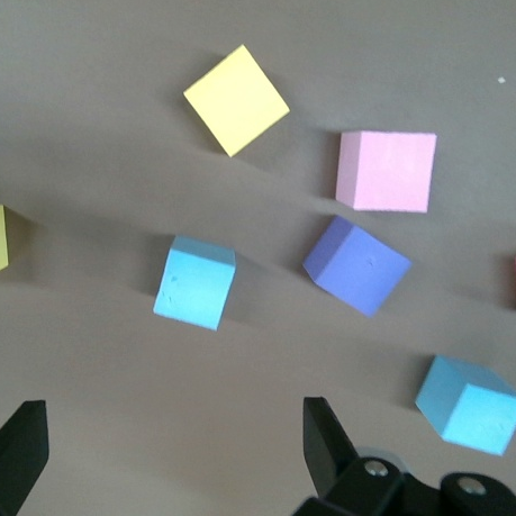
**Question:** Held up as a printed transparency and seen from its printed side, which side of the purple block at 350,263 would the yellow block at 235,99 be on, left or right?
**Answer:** left

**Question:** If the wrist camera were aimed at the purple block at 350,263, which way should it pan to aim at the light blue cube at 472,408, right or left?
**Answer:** right

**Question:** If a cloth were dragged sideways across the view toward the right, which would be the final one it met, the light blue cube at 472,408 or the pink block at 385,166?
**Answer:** the light blue cube

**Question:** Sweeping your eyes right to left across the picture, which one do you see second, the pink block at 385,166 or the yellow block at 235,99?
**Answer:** the yellow block

